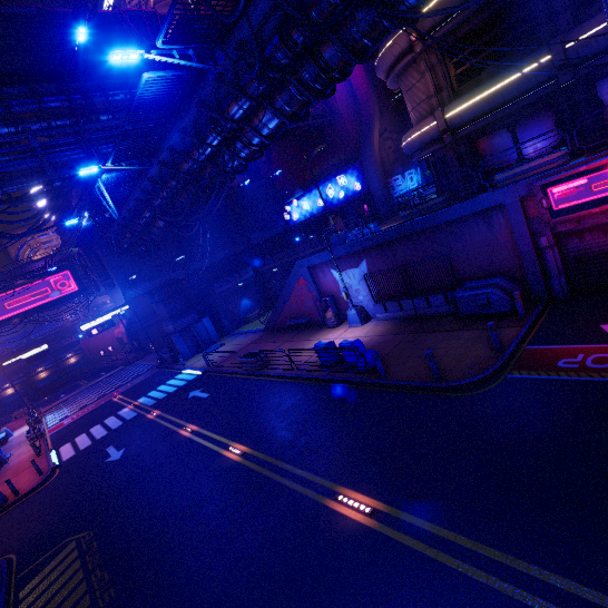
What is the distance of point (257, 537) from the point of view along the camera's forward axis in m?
8.86

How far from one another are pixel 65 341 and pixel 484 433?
71776mm

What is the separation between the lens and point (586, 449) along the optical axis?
757 cm

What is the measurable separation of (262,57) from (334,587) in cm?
1449

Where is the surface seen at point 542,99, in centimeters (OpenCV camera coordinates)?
(1071, -914, 1680)

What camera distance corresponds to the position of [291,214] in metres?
40.9

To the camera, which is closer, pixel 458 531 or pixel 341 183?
pixel 458 531

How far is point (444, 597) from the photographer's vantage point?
5.93 meters

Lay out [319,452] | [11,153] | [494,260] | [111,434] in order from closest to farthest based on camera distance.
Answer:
[319,452], [494,260], [11,153], [111,434]

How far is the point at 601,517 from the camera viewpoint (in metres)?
6.19

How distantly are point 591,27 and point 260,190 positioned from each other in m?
30.4

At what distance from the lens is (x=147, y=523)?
11.3 m

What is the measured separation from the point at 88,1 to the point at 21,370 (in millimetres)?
55579

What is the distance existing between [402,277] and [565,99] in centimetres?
998

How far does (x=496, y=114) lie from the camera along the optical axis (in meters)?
17.7

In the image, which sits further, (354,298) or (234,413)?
(354,298)

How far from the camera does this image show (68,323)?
204 feet

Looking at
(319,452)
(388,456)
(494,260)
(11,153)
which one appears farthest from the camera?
(11,153)

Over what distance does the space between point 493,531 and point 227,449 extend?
9851mm

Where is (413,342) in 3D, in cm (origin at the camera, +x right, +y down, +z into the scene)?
(477, 172, 1570)

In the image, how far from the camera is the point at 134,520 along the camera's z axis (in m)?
11.8

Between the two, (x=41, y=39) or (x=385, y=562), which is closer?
(x=385, y=562)

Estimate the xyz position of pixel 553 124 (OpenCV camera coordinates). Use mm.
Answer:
(11459, -8221, 17153)
